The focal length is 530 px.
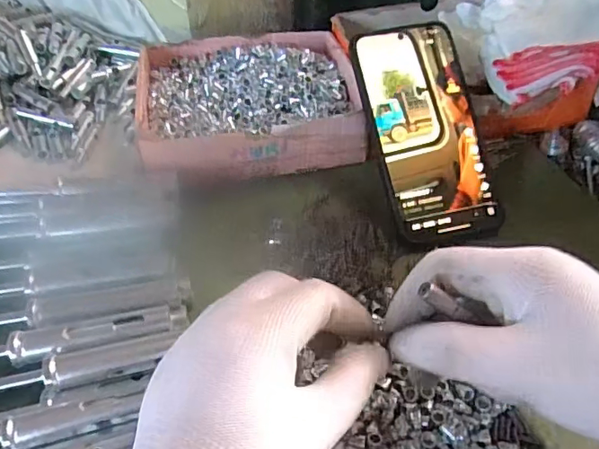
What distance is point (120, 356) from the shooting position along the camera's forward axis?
286 mm

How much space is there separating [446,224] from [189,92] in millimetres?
229

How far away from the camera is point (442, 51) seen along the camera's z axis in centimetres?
39.3

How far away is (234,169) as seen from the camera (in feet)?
1.302

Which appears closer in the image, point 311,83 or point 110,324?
point 110,324

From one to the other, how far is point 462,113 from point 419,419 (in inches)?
8.56

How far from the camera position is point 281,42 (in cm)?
48.2

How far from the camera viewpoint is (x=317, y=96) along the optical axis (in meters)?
0.422

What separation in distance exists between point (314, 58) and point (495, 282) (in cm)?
29.4

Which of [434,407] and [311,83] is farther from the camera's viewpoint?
[311,83]

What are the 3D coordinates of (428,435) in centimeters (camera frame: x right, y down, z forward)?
(6.6, 10.8, 27.3)

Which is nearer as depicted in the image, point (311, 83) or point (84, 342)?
point (84, 342)

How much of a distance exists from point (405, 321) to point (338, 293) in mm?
35

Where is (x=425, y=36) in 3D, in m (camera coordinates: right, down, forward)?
(0.093, -0.139, 0.393)

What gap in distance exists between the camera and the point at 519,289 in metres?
0.220

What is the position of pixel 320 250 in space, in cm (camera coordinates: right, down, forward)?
(1.3, 1.8, 35.0)

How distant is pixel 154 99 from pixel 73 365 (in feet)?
0.748

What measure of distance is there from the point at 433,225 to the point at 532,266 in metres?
0.146

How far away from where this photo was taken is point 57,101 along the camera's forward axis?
19.09 inches

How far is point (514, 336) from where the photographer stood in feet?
0.696

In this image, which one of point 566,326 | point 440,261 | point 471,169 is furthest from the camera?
point 471,169

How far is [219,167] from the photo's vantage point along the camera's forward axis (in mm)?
392

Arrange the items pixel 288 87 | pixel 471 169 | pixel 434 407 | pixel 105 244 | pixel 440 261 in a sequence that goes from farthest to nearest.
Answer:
pixel 288 87 > pixel 471 169 > pixel 105 244 > pixel 434 407 > pixel 440 261
